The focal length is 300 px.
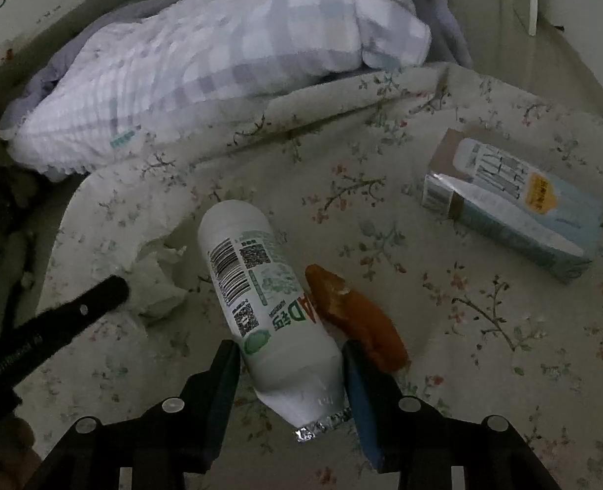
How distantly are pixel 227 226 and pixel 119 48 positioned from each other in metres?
0.603

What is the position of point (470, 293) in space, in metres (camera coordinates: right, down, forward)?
(0.097, 0.026, 0.153)

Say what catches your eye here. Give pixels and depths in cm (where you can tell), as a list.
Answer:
- pale blue carton (512, 206): 14.1 cm
- orange wrapper (359, 314): 14.7 cm
- tissue (157, 284)
- white plastic bottle (255, 279): 11.6 cm

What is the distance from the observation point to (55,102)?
50.6 cm

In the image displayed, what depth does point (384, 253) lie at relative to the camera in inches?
6.98

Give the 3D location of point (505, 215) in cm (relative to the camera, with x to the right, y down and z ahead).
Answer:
(11.4, -1.9, 14.2)

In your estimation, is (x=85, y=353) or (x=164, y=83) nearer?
(x=85, y=353)

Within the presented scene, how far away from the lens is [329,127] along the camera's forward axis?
22.3 centimetres

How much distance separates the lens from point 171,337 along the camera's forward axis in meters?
0.184

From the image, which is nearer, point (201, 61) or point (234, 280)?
point (234, 280)

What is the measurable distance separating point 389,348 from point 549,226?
117 millimetres

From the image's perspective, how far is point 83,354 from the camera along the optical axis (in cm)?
19.6

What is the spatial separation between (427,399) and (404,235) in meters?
0.098

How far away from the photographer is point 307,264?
18.7cm

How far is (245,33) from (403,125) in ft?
0.466

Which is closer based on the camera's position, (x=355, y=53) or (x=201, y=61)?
(x=355, y=53)

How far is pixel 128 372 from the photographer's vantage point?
6.99 inches

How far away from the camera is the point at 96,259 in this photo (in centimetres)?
25.2
